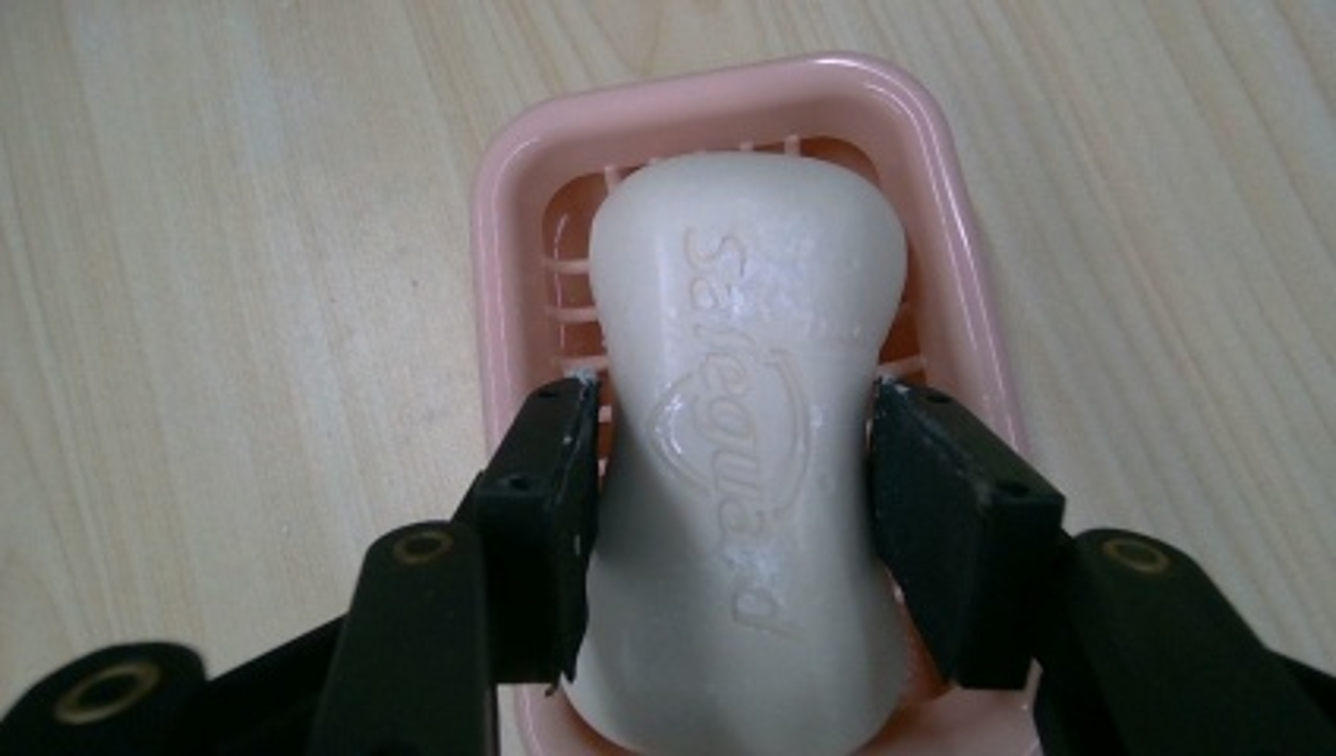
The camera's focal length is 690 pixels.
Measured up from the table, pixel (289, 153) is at 0 centimeters.
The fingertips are 3 centimeters off the table.
